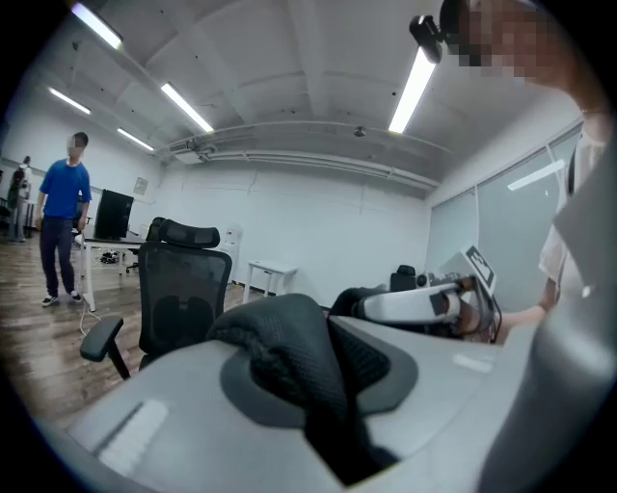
[INFO] distance from camera to the point at x=423, y=253: 2.41m.
[INFO] chair position in the image: x=184, y=290
